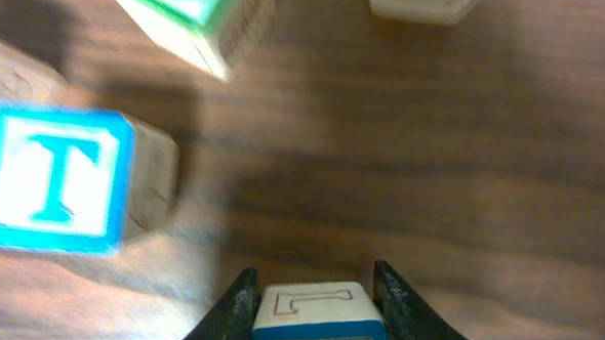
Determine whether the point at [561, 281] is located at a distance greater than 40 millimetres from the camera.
yes
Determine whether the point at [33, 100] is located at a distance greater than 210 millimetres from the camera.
no
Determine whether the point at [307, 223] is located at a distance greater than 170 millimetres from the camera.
no
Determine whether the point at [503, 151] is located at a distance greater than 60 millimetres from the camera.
yes
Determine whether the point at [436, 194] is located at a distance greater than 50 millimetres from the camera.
yes
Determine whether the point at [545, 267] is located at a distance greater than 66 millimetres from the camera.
yes
